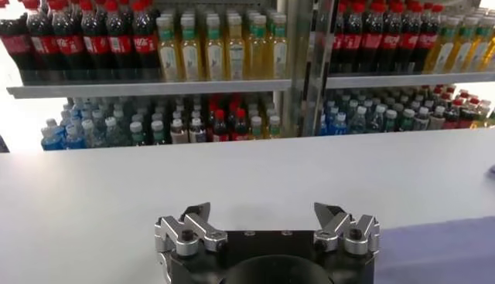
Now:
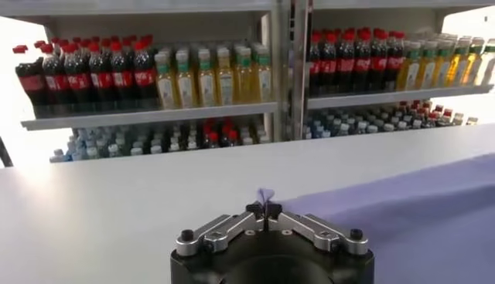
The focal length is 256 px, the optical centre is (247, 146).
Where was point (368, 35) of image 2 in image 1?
[400, 7]
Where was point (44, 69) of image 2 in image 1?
[29, 28]
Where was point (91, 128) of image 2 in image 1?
[87, 97]
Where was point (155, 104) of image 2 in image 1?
[156, 75]
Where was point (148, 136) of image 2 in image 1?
[149, 108]
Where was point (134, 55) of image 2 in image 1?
[133, 16]
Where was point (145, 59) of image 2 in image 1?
[146, 22]
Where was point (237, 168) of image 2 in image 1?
[256, 172]
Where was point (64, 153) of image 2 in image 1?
[58, 123]
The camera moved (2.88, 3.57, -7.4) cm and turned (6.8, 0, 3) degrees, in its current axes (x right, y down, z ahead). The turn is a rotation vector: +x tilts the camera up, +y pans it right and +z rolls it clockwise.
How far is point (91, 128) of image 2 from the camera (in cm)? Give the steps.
Same point in image 1: (87, 97)
Lens distortion: small
With the camera's turn undone = (87, 97) rotated by (-6.8, 0, -3) degrees = (88, 136)
Shift in y = 136 - 128 = 8 px, too small to triangulate
Depth by eye ≈ 111.9 cm
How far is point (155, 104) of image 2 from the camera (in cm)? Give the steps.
Same point in image 1: (156, 75)
Lens distortion: small
With the camera's turn undone = (156, 75) rotated by (-6.8, 0, -3) degrees = (155, 111)
Shift in y = 111 - 104 = 7 px, too small to triangulate
Depth by eye ≈ 92.7 cm
